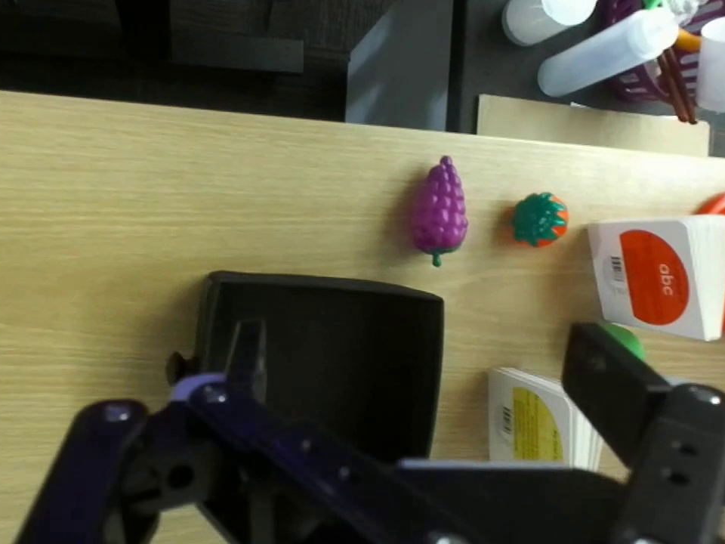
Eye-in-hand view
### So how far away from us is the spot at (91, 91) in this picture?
Roughly 1102 mm

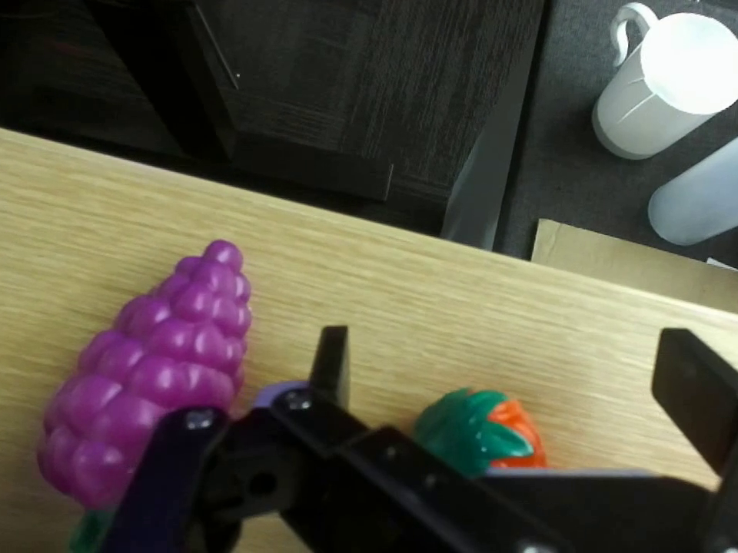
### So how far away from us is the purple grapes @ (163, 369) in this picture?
Roughly 143 mm

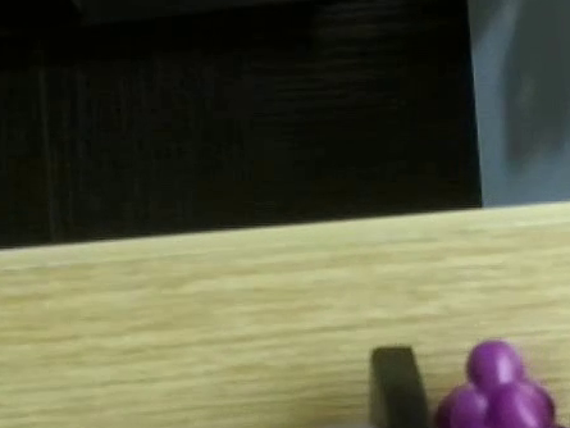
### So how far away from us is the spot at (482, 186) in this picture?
Roughly 960 mm

